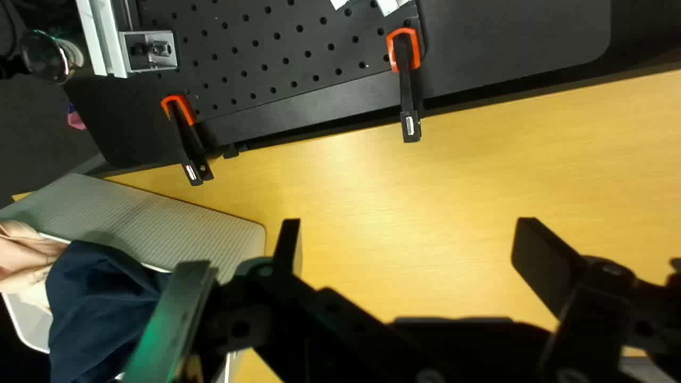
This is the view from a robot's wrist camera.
<question>Tell me the distance from the viewpoint to the point at 375,176.</question>
<answer>22.0 in</answer>
<question>Estimate the extra distance from the camera to the point at 514,292 compared with the point at 386,67.</question>
<answer>7.5 in</answer>
<question>Quick one: depth of the point at 251,172?</question>
<answer>23.5 in</answer>
<question>Can you tell if the point at 123,213 is more than 11 in away from the camera? Reply YES or NO.</question>
<answer>YES</answer>
<question>Depth estimate for the point at 608,51, please.</question>
<answer>17.1 in</answer>
<question>Say the depth of the point at 109,83.</question>
<answer>20.6 in</answer>
<question>Give an estimate of the distance between the point at 514,292 and the point at 608,51.</question>
<answer>14.2 in</answer>
